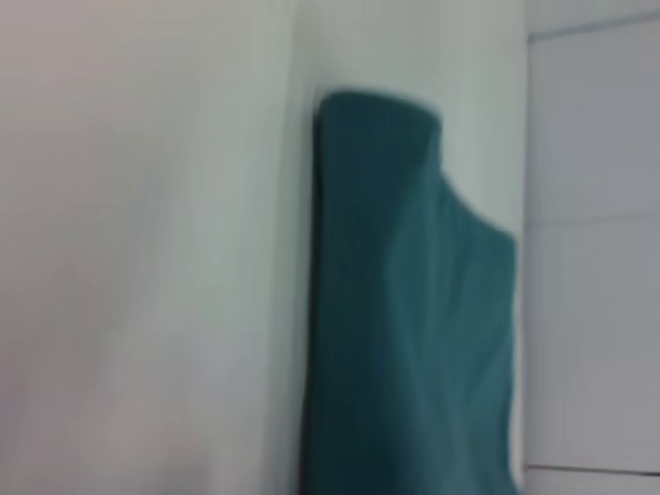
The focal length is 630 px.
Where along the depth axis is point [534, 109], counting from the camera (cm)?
Depth: 112.5 cm.
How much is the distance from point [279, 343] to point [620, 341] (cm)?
Around 82.3 cm.
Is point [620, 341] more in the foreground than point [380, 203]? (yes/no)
no
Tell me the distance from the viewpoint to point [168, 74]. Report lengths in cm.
I'd estimate 16.8 cm.
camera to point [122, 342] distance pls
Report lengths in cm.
It's roughly 14.5 cm from the lens.
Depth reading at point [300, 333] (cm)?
Somewhere near 22.9 cm.
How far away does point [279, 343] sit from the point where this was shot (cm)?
That's 21.4 cm.
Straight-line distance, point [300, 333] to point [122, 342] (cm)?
Estimated: 9.3 cm.
